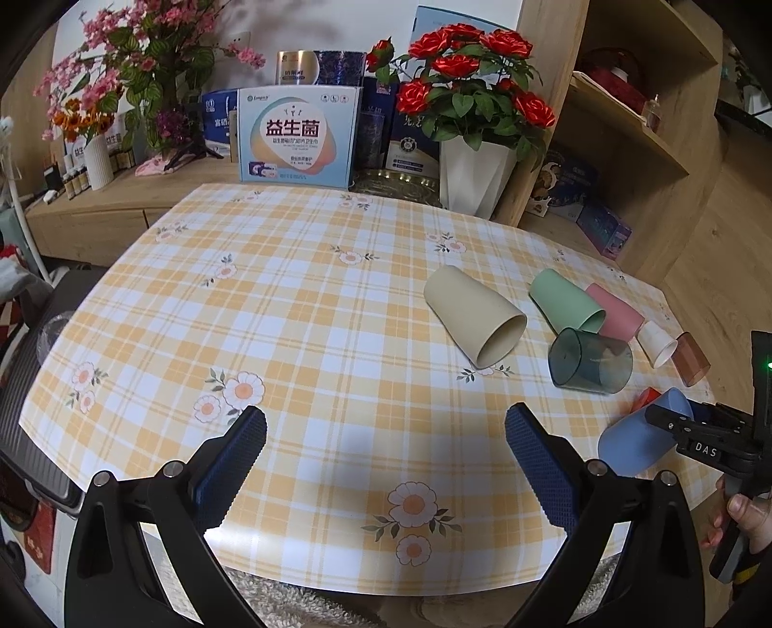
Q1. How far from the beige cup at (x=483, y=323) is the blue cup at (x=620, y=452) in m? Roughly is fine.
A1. 0.21

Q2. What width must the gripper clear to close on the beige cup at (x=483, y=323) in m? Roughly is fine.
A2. 0.06

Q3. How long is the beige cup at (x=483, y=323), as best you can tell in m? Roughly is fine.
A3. 0.12

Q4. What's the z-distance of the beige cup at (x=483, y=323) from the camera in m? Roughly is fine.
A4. 0.26

